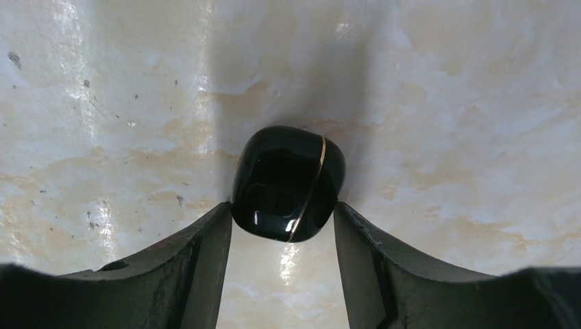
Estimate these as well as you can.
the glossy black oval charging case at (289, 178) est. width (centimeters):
4
